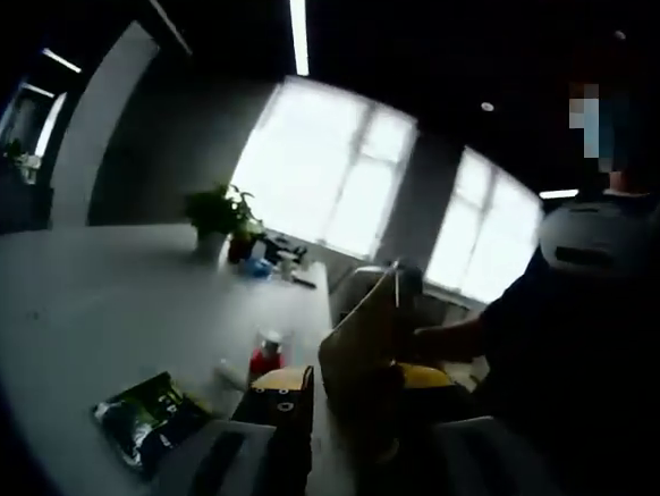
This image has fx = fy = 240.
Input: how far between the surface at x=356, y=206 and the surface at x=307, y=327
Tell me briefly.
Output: Around 6.5 ft.
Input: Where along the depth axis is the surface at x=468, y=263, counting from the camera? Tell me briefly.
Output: 8.3 ft, roughly.
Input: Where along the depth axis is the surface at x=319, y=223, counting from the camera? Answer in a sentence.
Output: I'd estimate 8.1 ft.
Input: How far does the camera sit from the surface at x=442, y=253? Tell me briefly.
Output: Roughly 8.2 ft.
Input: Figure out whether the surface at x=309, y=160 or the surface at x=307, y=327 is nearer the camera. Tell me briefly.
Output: The surface at x=307, y=327.
